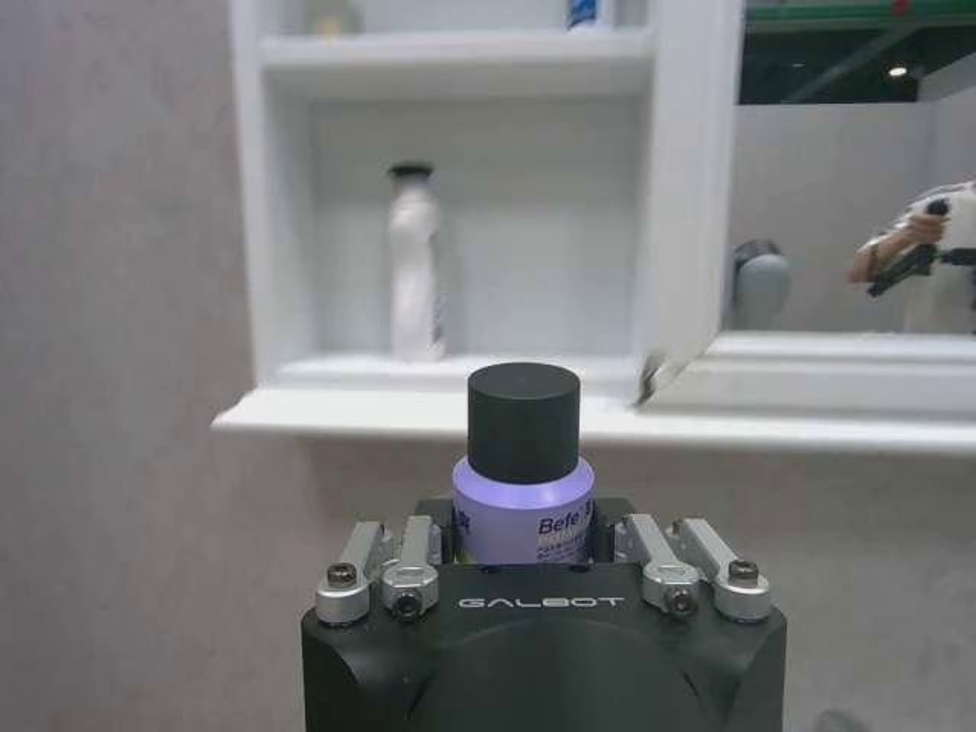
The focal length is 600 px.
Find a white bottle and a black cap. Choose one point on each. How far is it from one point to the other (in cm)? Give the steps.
White bottle: at (415, 212), depth: about 43.7 cm
Black cap: at (415, 171), depth: about 43.8 cm
Difference in the image plane: about 3.1 cm
Depth difference = 43.8 - 43.7 = 0.1 cm
Straight-line distance = sqrt(difference in the image plane^2 + depth difference^2) = sqrt(3.1^2 + 0.1^2) = 3.1 cm
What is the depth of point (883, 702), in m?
0.54
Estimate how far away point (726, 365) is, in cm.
39.4
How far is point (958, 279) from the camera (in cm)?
43.1
